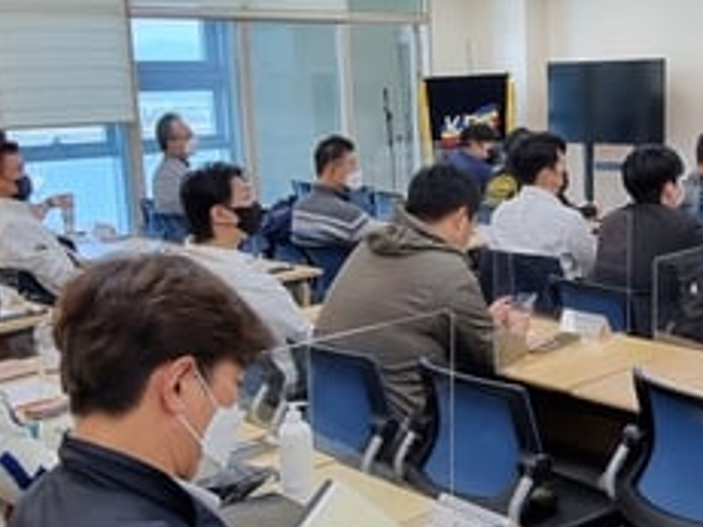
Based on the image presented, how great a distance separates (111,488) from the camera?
1.30 meters

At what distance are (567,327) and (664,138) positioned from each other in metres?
5.47

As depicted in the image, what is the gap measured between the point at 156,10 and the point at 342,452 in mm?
5921

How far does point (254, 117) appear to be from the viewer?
876 cm

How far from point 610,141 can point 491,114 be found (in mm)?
1095

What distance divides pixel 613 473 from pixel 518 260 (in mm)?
1942

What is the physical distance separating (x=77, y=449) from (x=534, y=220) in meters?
3.52

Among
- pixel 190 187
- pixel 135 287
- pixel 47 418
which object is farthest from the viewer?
pixel 190 187

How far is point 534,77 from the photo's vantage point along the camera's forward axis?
944cm

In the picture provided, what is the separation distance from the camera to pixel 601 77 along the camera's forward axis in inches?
340

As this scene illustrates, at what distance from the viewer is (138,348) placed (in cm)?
135

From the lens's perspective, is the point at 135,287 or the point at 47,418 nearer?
the point at 135,287

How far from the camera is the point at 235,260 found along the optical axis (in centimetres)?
351

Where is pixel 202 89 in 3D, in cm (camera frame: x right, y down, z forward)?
(-108, -134, 855)

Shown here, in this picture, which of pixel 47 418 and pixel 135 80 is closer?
pixel 47 418

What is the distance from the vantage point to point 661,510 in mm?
2567

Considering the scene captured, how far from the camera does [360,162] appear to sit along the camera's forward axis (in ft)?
30.7

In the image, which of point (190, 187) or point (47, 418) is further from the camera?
point (190, 187)

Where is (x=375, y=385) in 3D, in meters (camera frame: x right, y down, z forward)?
(0.08, 0.31, 2.81)

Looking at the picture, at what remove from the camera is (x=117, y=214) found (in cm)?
834

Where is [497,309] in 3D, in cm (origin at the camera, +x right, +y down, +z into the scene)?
(47, 14, 331)

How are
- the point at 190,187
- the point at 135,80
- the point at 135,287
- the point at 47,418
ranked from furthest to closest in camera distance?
the point at 135,80
the point at 190,187
the point at 47,418
the point at 135,287

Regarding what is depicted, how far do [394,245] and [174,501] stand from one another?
1726 millimetres
